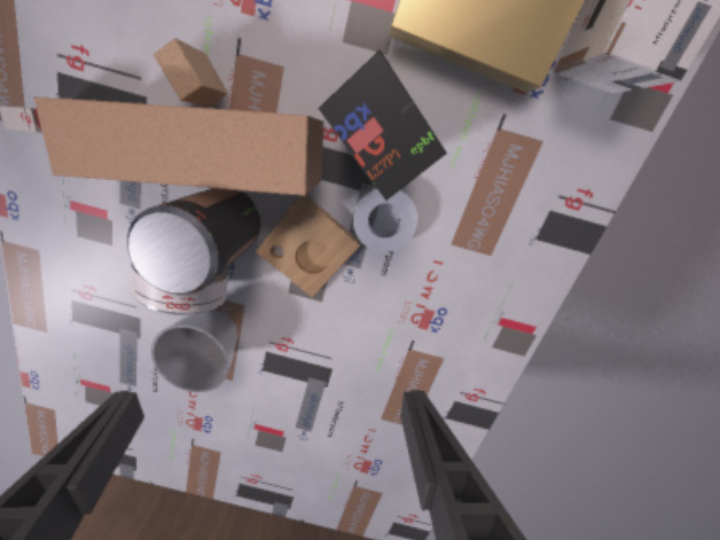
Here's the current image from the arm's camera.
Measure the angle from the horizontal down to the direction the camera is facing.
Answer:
71 degrees.
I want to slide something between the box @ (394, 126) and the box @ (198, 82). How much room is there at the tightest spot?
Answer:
10.2 centimeters.
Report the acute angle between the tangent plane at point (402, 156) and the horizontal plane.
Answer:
0 degrees.
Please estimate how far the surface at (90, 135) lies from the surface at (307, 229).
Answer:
17.8 centimeters.
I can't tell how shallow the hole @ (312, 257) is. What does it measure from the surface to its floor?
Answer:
1.0 centimeters.
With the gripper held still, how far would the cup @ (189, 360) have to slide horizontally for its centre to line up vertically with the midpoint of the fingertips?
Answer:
19.0 centimeters.
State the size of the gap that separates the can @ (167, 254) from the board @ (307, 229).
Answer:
0.6 centimeters.
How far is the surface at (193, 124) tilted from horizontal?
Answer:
0 degrees.
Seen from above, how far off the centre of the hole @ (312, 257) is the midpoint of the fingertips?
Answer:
3.6 centimeters.
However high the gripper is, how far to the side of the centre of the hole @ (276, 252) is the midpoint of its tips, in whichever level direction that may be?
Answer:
6.3 centimeters.
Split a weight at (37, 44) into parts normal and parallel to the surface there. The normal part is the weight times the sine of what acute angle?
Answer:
90 degrees.
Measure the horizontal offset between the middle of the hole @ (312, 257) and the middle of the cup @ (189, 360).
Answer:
15.4 centimeters.
